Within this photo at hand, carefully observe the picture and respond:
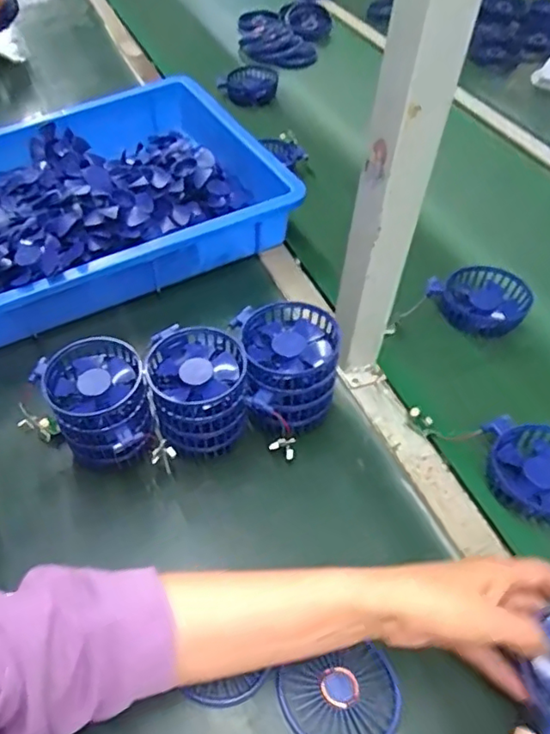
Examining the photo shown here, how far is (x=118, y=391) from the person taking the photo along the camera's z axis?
0.492 meters

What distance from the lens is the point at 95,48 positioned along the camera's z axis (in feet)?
4.135

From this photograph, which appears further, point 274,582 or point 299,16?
point 299,16

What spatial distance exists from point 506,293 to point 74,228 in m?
0.486

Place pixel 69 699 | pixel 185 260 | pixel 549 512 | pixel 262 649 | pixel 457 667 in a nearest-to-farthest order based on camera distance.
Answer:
pixel 69 699 < pixel 262 649 < pixel 457 667 < pixel 549 512 < pixel 185 260

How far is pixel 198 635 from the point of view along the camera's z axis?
1.182 ft

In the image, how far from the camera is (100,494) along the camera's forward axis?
0.531 m

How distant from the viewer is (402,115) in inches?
16.54

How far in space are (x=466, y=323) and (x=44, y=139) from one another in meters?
0.618

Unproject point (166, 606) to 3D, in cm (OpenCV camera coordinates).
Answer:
(-7.4, 16.1, 35.5)

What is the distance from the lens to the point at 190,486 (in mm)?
525

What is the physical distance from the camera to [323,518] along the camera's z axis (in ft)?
1.752

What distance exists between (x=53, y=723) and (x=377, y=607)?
21.7 centimetres

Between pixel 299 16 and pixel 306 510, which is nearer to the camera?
pixel 306 510

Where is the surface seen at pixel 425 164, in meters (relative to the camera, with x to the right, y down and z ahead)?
(0.105, -0.148, 0.459)

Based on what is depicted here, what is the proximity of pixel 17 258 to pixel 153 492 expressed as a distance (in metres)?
0.305

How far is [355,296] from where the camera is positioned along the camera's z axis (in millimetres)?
547

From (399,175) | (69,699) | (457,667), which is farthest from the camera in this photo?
(399,175)

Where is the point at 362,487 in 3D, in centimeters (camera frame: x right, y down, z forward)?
(7.5, 11.5, 53.6)

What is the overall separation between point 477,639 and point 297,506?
0.666ft

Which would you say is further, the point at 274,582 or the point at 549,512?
the point at 549,512

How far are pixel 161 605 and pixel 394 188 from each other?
0.352 meters

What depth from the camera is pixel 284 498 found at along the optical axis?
1.767ft
